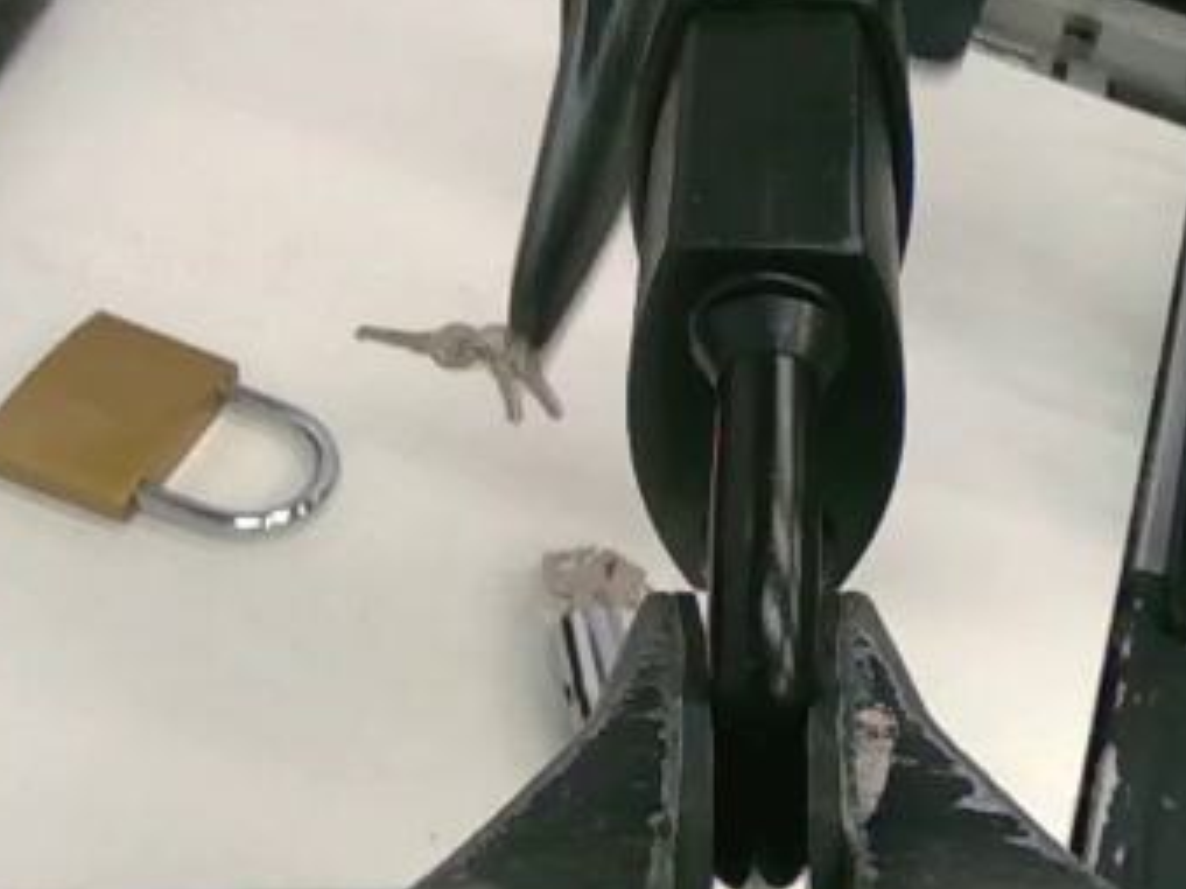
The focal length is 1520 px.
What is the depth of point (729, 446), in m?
0.121
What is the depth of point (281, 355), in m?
0.515
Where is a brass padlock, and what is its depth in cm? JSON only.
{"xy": [92, 435], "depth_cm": 46.0}
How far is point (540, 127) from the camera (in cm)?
62.7
